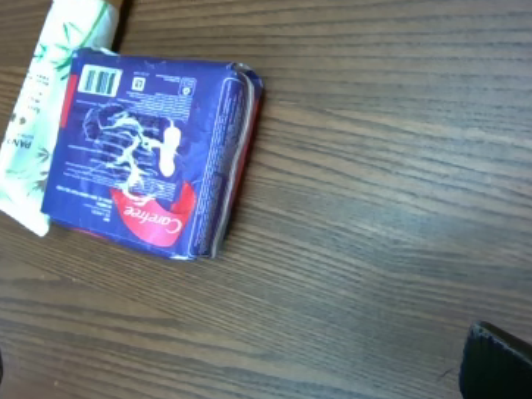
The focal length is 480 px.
(1) Compute the norm of the vector from the blue packet at column 159, row 113 to the white Pantene bottle at column 80, row 25. Use cm.
Solution: Roughly 11.0 cm in a straight line.
(2) i need the depth for the white Pantene bottle at column 80, row 25
Use cm.
Solution: It's 34.4 cm away.
(3) I'm about to grab the blue packet at column 159, row 113. How wide is it in cm?
Solution: 12.5 cm, roughly.
(4) depth of the small barcode at column 100, row 79
Use cm.
Solution: That's 31.1 cm.
